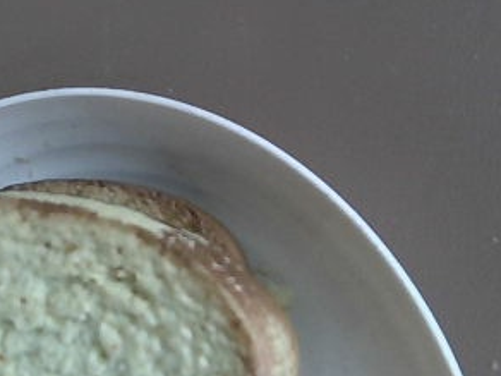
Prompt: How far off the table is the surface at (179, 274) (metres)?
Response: 0.059m

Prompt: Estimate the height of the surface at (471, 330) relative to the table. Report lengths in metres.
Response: 0.000m

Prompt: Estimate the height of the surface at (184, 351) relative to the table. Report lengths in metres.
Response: 0.059m

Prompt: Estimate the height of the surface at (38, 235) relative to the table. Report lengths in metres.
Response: 0.060m

